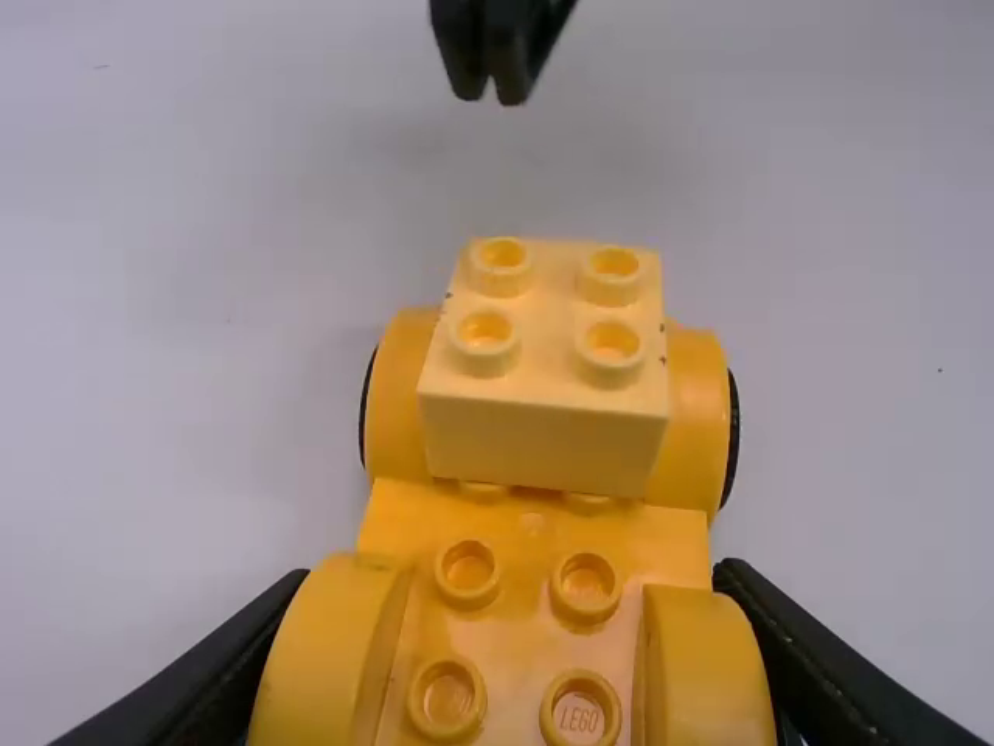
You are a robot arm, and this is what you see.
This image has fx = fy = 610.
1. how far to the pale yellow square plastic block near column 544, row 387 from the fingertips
The pale yellow square plastic block near column 544, row 387 is located 38 millimeters from the end effector's fingertips.
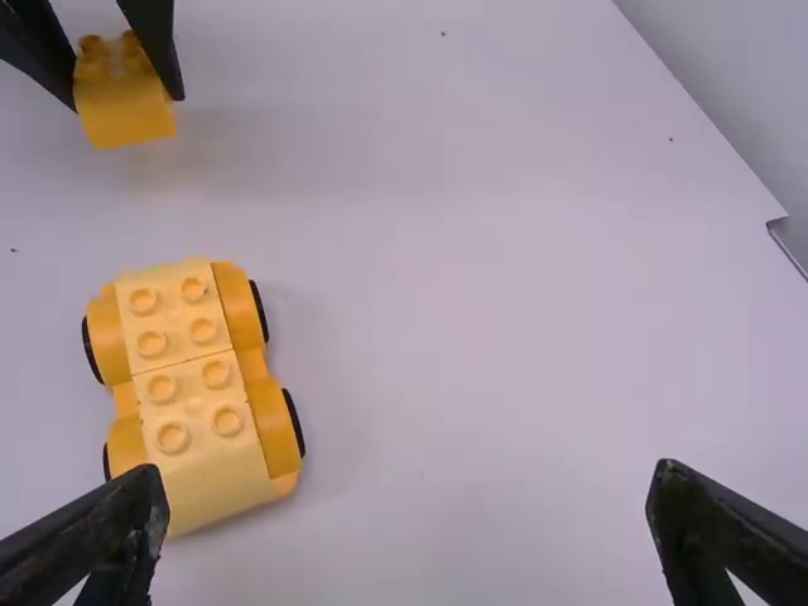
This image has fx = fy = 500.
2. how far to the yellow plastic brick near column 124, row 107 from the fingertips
The yellow plastic brick near column 124, row 107 is located 187 millimeters from the end effector's fingertips.
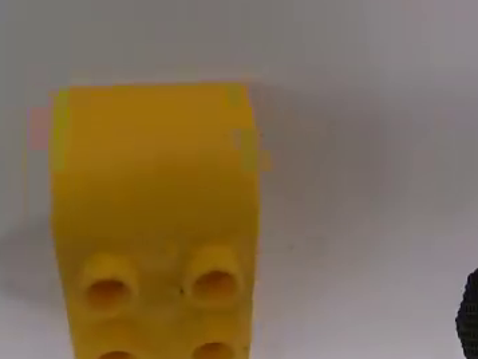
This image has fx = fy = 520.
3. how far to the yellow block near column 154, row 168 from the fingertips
The yellow block near column 154, row 168 is located 34 millimeters from the end effector's fingertips.
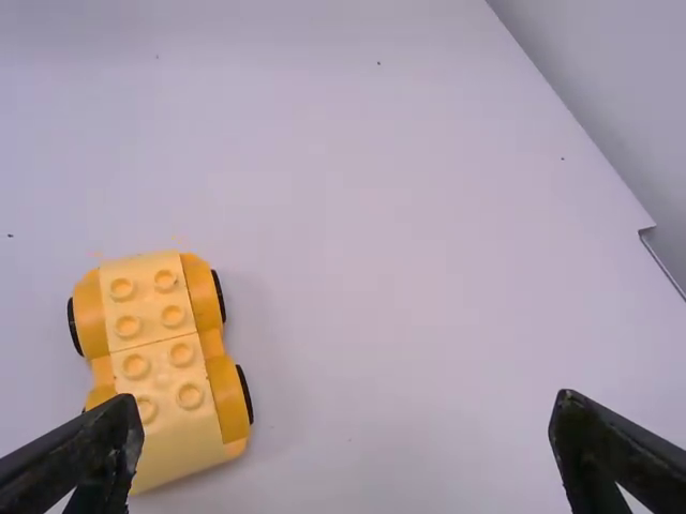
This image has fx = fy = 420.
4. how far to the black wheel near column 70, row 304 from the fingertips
The black wheel near column 70, row 304 is located 136 millimeters from the end effector's fingertips.
